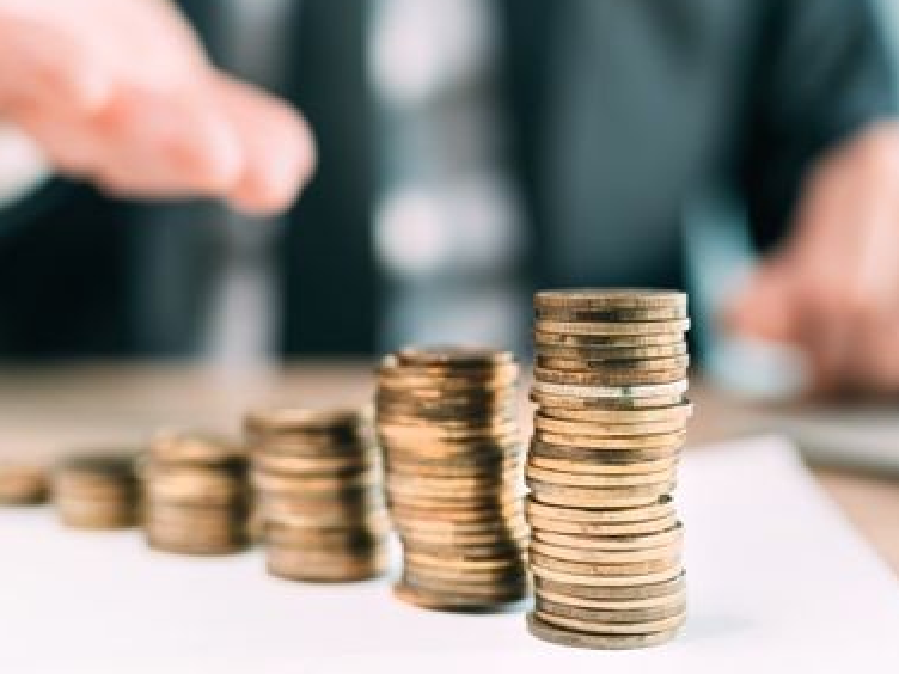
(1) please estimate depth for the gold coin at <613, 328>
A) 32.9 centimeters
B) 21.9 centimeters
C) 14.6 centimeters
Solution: A
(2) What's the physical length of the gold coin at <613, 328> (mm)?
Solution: 23 millimeters
